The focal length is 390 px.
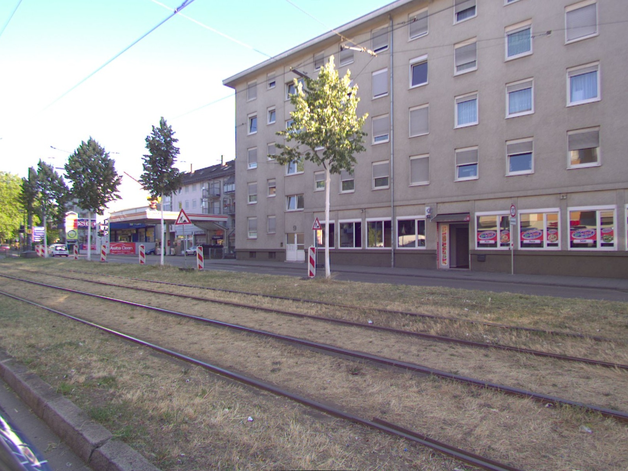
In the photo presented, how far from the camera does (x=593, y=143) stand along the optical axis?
1649cm

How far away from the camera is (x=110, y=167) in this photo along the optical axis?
27.0m

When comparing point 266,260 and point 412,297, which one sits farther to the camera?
point 266,260

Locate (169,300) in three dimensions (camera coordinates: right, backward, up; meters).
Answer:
(-3.67, -9.97, -1.60)

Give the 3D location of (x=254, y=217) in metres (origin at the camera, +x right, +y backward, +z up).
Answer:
(-4.69, -30.89, 1.36)

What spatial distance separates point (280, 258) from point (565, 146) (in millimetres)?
18762

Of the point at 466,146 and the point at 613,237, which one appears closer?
the point at 613,237

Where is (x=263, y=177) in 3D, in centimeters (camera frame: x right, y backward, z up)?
(-383, -3011, 435)

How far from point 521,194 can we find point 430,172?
4.74 m

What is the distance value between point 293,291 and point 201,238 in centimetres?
5618

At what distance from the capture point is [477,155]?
1958 centimetres

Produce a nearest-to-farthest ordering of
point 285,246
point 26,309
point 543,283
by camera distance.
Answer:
point 26,309 → point 543,283 → point 285,246

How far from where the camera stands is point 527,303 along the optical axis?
807 cm

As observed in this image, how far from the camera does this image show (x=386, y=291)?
10349 mm

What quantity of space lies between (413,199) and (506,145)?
5.35 meters

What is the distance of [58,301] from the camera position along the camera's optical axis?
9.88 m

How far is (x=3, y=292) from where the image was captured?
473 inches

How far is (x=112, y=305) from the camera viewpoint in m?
8.98

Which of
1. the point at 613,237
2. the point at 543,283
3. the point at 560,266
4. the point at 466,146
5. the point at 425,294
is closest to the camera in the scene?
the point at 425,294

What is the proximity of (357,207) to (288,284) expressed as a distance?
12341mm

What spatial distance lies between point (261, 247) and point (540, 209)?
62.5 ft

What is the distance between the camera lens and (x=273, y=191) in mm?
30024
